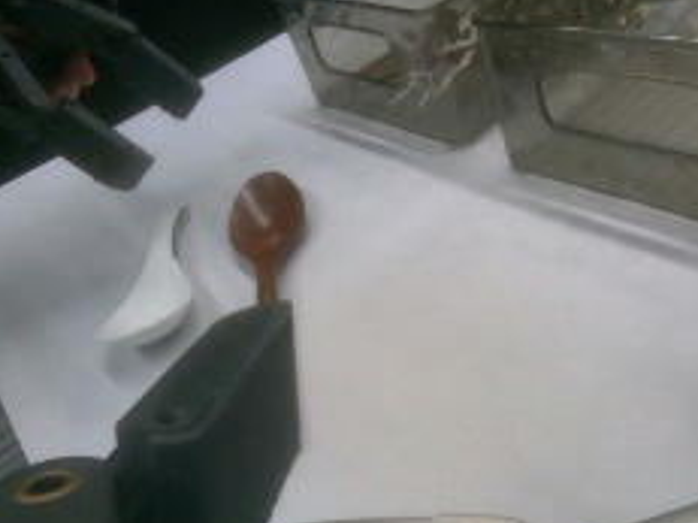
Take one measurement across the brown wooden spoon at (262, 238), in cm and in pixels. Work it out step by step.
Real size ≈ 3.4 cm
Endpoints: (231, 238), (300, 238)
Size in pixels = 300 - 231 = 69 px
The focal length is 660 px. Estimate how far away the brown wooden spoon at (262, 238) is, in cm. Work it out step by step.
Distance from the camera = focal length × real size / size in pixels = 660 × 3.4 / 69 = 32.5 cm
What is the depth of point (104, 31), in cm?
31.7
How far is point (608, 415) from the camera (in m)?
0.213
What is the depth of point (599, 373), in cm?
22.6
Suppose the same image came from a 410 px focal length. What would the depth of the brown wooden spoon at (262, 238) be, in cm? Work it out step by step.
Distance from the camera = focal length × real size / size in pixels = 410 × 3.4 / 69 = 20.2 cm
